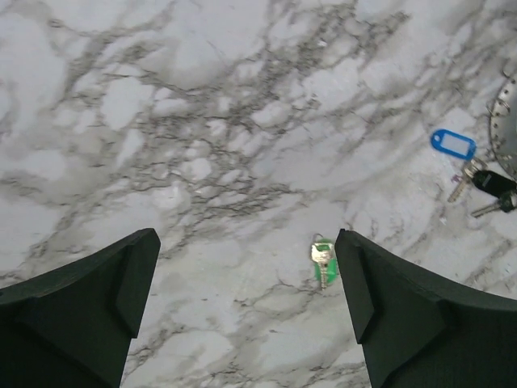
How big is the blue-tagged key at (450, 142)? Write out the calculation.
Physical span ≈ 4.9 cm
Endpoints: (431, 135), (474, 152)
Span in pixels = √((474 − 431)² + (152 − 135)²) = 46 px
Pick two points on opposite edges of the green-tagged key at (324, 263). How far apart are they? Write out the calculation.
Physical span ≈ 5.1 cm
Endpoints: (320, 239), (328, 284)
Span in pixels = √((328 − 320)² + (284 − 239)²) = 46 px
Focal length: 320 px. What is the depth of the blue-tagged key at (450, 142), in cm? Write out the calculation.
Depth = focal length × physical span ÷ span in pixels = 320 × 4.9 ÷ 46 = 34.1 cm
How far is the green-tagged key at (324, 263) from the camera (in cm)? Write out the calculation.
Depth = focal length × physical span ÷ span in pixels = 320 × 5.1 ÷ 46 = 35.5 cm
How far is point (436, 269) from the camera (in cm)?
34.4
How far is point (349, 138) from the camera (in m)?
0.32
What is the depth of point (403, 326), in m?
0.08
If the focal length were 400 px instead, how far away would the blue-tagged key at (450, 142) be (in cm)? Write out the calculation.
Depth = focal length × physical span ÷ span in pixels = 400 × 4.9 ÷ 46 = 42.6 cm
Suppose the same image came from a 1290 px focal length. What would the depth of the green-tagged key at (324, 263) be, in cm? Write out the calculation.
Depth = focal length × physical span ÷ span in pixels = 1290 × 5.1 ÷ 46 = 143.0 cm
